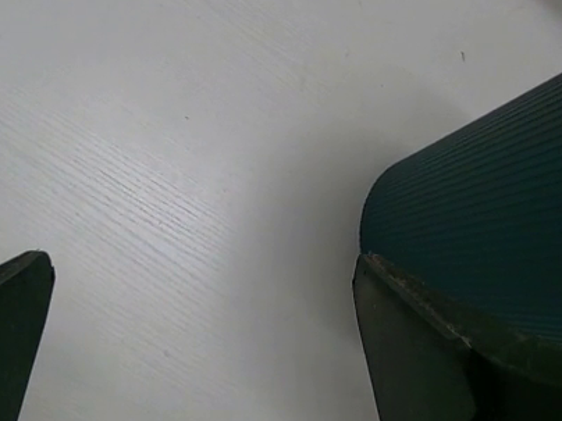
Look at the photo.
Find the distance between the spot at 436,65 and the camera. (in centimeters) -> 54.1 cm.
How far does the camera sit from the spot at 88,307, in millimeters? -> 359 mm.
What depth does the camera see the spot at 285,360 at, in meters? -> 0.418 m.
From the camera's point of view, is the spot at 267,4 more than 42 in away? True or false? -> False.
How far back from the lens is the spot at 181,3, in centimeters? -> 42.9 cm.
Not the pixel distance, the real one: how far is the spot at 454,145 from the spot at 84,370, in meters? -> 0.297 m.
